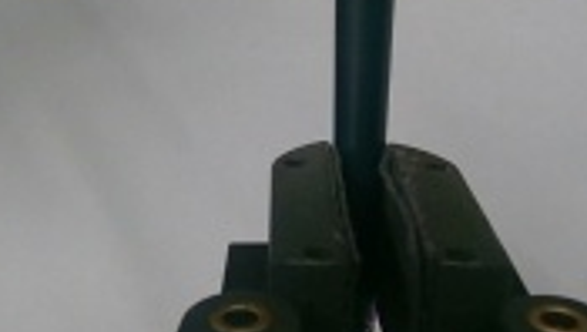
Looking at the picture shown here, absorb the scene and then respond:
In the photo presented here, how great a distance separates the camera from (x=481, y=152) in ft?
0.72

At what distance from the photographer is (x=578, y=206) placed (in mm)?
202

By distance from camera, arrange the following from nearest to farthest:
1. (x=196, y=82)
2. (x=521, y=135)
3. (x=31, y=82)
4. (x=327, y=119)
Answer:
(x=521, y=135), (x=327, y=119), (x=196, y=82), (x=31, y=82)

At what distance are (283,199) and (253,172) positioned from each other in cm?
15.3

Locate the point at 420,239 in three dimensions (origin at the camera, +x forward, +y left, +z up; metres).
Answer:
(0.078, -0.014, -0.008)

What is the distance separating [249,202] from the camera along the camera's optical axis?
0.23m

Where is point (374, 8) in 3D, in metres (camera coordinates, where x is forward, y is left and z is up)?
(0.080, -0.009, 0.017)

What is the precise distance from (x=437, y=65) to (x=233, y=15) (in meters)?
0.09

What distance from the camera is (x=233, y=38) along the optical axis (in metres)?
0.28

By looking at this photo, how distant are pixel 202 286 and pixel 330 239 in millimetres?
147

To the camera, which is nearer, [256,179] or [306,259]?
[306,259]

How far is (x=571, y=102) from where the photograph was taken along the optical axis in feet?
0.73

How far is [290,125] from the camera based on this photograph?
0.805ft

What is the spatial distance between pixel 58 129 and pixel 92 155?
22 mm

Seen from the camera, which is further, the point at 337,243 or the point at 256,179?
the point at 256,179

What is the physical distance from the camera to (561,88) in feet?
0.74

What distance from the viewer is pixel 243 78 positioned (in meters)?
0.26

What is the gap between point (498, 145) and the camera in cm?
22.0

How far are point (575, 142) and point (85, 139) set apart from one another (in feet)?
0.55

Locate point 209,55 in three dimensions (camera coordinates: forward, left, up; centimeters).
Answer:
(27.4, 3.1, 4.1)

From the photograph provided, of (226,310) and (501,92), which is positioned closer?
(226,310)

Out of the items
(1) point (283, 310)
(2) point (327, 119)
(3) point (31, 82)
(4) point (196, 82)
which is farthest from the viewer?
(3) point (31, 82)

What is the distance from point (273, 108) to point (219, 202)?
1.55 inches
